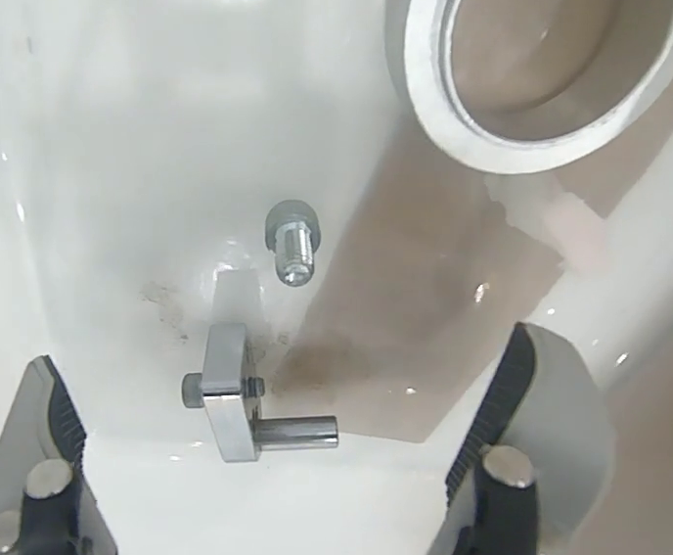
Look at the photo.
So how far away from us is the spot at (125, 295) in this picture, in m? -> ~0.118m
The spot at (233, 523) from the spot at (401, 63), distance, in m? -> ~0.193m
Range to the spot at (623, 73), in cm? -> ~10.0cm
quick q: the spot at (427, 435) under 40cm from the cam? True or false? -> True
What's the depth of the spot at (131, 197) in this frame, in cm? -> ~10.3cm
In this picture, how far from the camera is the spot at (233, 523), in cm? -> ~19.9cm
